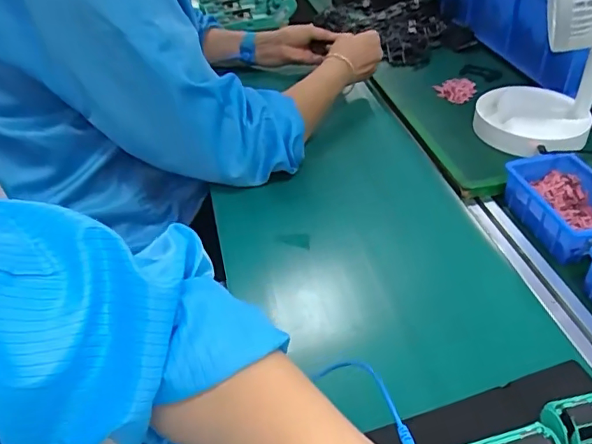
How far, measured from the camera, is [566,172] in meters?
0.59

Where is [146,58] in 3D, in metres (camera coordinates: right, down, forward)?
(-0.156, -0.173, 0.565)

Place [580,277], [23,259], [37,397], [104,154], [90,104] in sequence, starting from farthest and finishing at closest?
[104,154], [90,104], [580,277], [23,259], [37,397]

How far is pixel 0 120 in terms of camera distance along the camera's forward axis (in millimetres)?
673

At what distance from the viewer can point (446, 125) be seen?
2.603 ft

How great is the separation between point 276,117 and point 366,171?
179 millimetres

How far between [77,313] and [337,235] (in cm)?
51.4

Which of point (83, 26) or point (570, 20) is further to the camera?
point (83, 26)

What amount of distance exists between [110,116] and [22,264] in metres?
0.43

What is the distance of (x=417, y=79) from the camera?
2.819 feet

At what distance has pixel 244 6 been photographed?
1.10 metres

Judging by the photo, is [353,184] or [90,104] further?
[353,184]

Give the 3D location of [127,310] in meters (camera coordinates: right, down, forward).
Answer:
(-0.083, 0.045, 0.261)

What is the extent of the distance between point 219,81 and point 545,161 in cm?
39.8

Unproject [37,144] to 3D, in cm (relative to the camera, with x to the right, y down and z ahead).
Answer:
(-32.9, -9.8, 69.5)

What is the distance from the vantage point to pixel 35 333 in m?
0.24

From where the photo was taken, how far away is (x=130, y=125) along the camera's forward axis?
660mm

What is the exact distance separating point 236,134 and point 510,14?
51.5cm

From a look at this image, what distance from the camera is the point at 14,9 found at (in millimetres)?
611

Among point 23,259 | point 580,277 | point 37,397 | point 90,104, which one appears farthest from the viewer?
point 90,104

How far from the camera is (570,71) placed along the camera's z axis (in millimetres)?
704

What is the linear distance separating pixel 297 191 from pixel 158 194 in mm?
218

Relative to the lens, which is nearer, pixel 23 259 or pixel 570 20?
pixel 23 259
